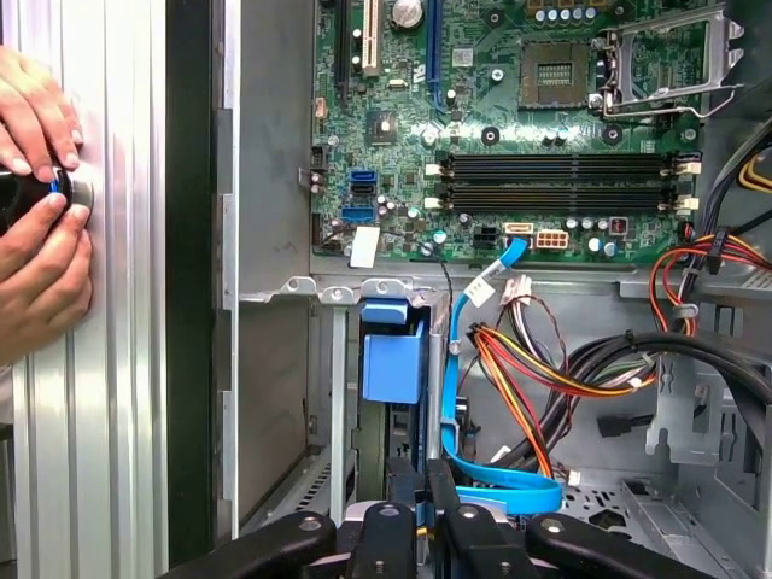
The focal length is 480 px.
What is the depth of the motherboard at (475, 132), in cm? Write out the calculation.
True size: about 24.9 cm
Endpoints: (313, 132), (700, 132)
Size in pixels = 700 - 313 = 387 px
Distance = focal length * true size / size in pixels = 480 * 24.9 / 387 = 30.9 cm
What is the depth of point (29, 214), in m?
0.344
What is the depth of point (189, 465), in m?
0.186
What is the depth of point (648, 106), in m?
0.294
